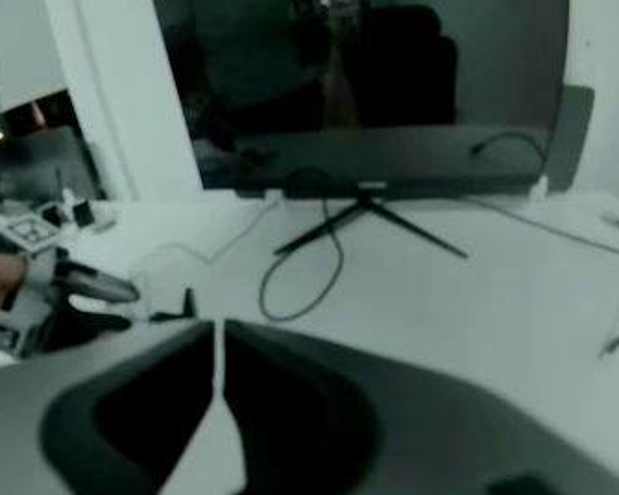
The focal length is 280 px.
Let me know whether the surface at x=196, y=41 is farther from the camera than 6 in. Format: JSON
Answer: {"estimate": true}
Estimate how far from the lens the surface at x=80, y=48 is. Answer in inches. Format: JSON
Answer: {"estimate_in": 16.6}
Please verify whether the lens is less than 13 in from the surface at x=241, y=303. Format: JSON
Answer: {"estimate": false}
